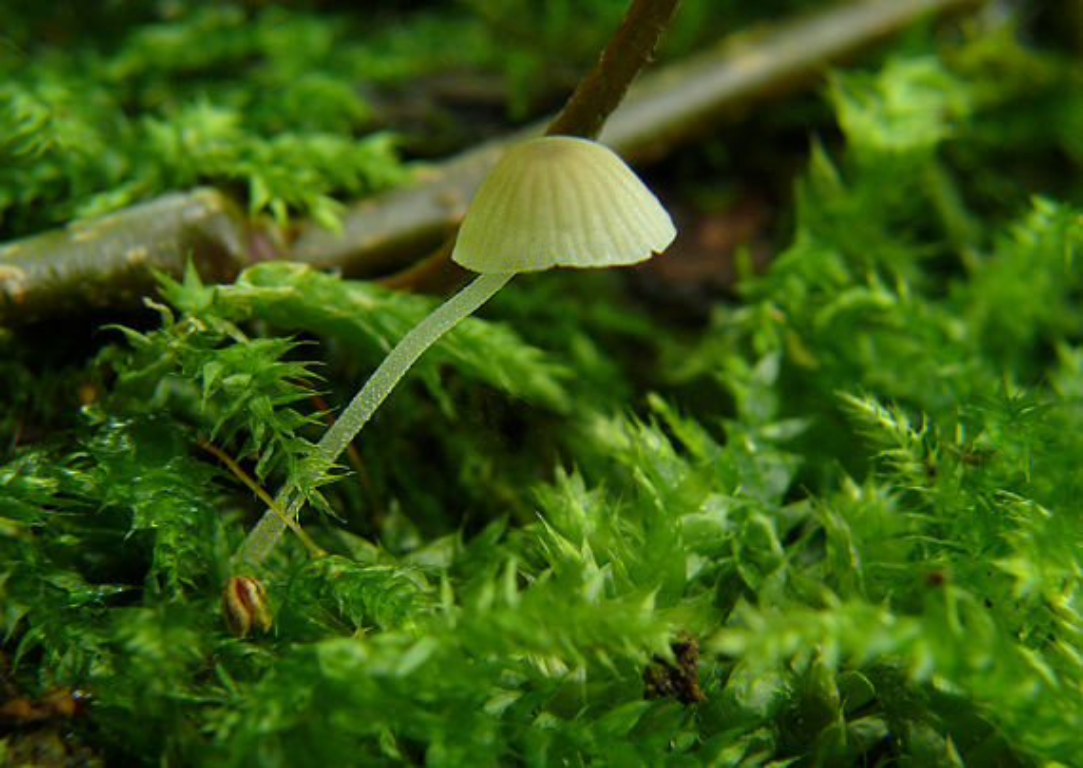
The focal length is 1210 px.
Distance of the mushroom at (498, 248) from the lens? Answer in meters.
Roughly 0.066 meters
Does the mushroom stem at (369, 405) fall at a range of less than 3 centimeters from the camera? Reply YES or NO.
NO
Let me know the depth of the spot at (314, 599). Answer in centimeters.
Roughly 7.0 centimeters
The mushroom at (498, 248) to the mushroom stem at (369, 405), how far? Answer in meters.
Roughly 0.013 meters
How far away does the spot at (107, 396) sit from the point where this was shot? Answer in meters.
Roughly 0.078 meters
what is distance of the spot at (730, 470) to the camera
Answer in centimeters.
Roughly 8.1 centimeters
